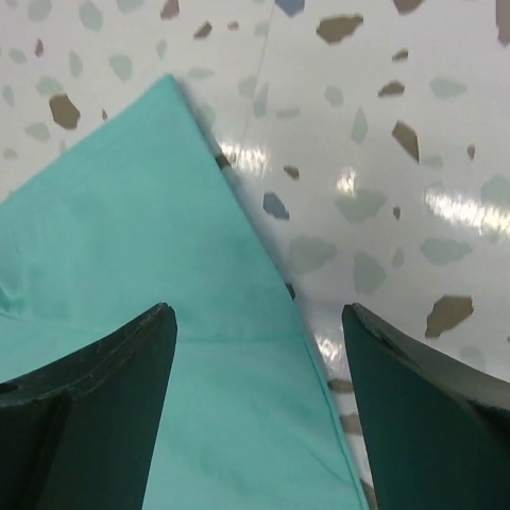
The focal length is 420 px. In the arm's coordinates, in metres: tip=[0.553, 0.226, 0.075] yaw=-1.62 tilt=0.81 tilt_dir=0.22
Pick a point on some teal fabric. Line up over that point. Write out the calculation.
Teal fabric: at (133, 223)
Where the gripper would land: (289, 287)
Offset right in the image ≈ -0.084 m
Offset up in the image ≈ 0.030 m
Image right, in the arm's axes = (cos(yaw), sin(yaw)) = (cos(-1.62), sin(-1.62)) = (-0.049, -0.999)
Image up, in the arm's axes = (-sin(yaw), cos(yaw)) = (0.999, -0.049)
Move = offset right × image right + offset up × image up = -0.084 × (-0.049, -0.999) + 0.030 × (0.999, -0.049) = (0.034, 0.082) m
Target = tip + move = (0.553, 0.226) + (0.034, 0.082) = (0.587, 0.308) m
Distance to move = √(0.034² + 0.082²) = 0.089 m
Lined up before moving (within 0.02 m)? 0.089 ≥ 0.02, so no
